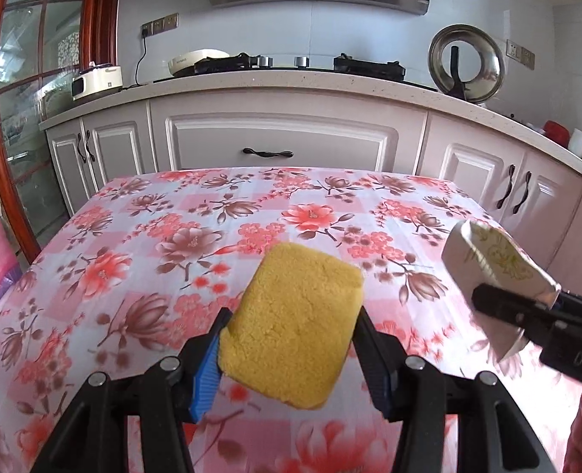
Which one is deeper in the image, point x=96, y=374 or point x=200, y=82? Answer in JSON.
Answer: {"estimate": "point x=200, y=82"}
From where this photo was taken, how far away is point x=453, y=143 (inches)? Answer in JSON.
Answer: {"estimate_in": 19.4}
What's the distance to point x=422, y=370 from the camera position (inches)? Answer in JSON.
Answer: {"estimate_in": 2.6}
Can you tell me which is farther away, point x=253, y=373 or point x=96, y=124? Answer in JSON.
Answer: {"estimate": "point x=96, y=124"}
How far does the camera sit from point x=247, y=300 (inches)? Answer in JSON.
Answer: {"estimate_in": 3.9}
